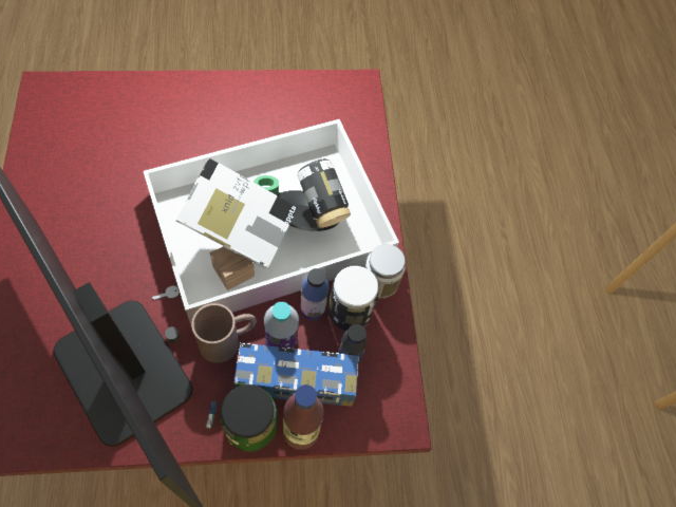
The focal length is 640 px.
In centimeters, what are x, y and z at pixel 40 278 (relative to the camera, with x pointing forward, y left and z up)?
(116.1, 54.9, -4.6)

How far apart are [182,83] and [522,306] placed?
124.5 centimetres

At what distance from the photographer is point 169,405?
106.5 centimetres

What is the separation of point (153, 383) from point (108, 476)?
2.565ft

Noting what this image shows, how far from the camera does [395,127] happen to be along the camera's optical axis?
2.320 meters

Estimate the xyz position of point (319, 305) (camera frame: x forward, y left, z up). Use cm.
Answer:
(110.9, 3.2, -9.1)

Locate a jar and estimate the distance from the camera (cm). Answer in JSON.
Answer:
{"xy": [323, 192], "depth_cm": 115.1}

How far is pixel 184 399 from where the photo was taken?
1071 millimetres

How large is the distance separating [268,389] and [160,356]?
0.208 metres

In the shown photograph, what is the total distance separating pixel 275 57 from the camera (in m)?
2.431

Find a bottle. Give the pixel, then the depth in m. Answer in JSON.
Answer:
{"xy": [354, 341], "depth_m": 1.038}

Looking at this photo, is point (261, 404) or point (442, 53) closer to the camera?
point (261, 404)

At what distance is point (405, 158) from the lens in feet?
7.405

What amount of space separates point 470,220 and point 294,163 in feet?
3.283

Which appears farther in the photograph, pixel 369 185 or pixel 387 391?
pixel 369 185

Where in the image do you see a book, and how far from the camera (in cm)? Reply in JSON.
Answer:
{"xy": [237, 213], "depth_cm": 111.9}

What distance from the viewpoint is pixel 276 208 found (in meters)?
1.145

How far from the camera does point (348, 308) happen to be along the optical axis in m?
1.075

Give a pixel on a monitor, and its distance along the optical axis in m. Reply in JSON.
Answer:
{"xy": [133, 320], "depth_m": 1.128}

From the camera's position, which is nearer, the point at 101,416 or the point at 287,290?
the point at 101,416

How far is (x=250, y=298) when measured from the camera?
1138mm
